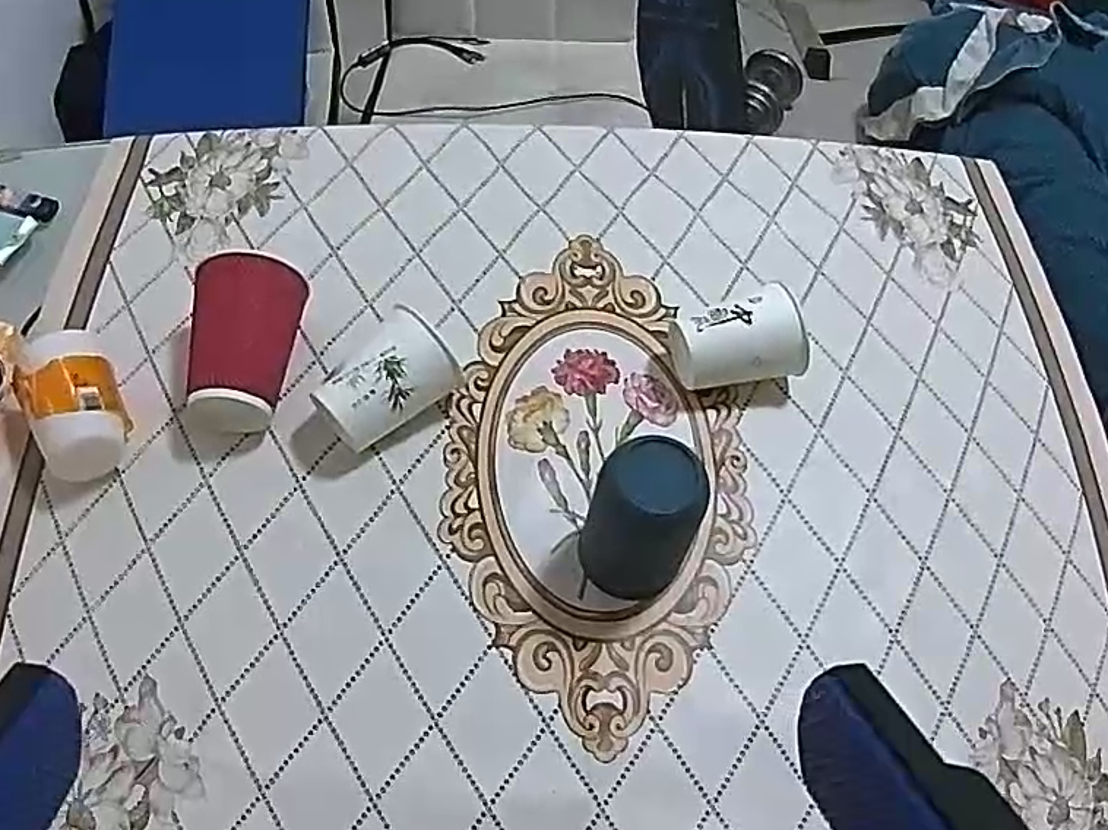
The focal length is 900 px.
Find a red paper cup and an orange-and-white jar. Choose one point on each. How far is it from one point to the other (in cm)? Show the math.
Red paper cup: pixel (243, 344), depth ~ 60.7 cm
Orange-and-white jar: pixel (75, 399), depth ~ 58.6 cm
Difference across the image ~ 12.2 cm
Depth difference = 60.7 - 58.6 = 2.1 cm
Distance = sqrt(difference across the image**2 + depth difference**2) = sqrt(12.2**2 + 2.1**2) = 12.4 cm
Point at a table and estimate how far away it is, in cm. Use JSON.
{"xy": [281, 586], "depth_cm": 57.5}
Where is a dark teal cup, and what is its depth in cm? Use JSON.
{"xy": [642, 519], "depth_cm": 48.7}
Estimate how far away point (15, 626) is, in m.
0.56
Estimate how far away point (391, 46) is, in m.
1.36
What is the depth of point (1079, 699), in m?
0.49
